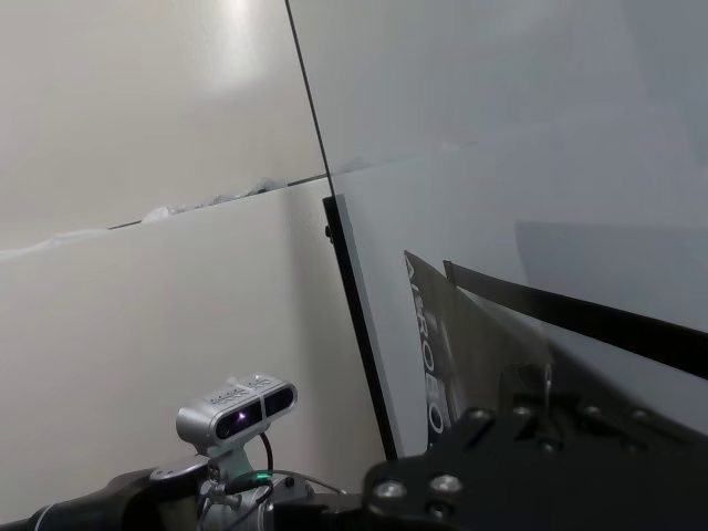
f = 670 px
Distance of pixel column 116, row 73 relative to pixel column 548, row 112 in centimeters? Number only. -> 112.3
Find the distance between pixel column 53, row 47 and the camera. I need it in centimeters. Number only. -> 121.1
Where along the depth axis is pixel column 548, row 112, counting from the camera in centimeters? Number only. -> 27.2
What's the camera depth reading for pixel column 467, row 17 in centimeters? Number only. -> 32.8
